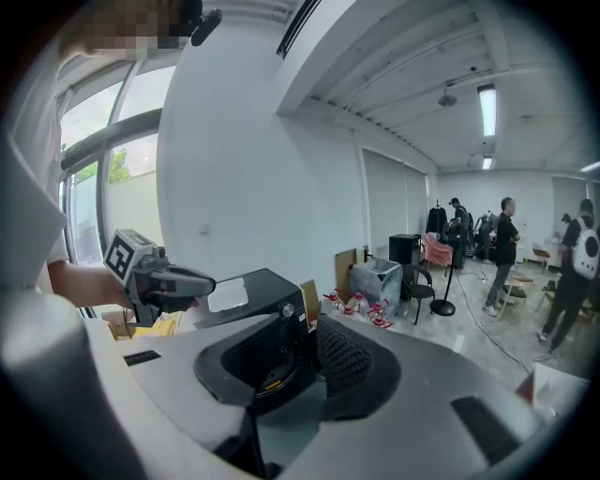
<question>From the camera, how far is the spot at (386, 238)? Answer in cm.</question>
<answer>259.8 centimetres</answer>
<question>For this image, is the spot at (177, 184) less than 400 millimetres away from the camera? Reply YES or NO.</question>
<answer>NO</answer>
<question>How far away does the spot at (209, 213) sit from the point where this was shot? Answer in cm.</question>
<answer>112.2 centimetres</answer>
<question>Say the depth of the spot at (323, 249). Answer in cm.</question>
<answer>167.0 centimetres</answer>
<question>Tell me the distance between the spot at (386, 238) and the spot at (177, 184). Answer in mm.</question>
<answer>3323 millimetres</answer>
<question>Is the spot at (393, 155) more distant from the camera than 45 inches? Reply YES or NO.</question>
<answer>YES</answer>
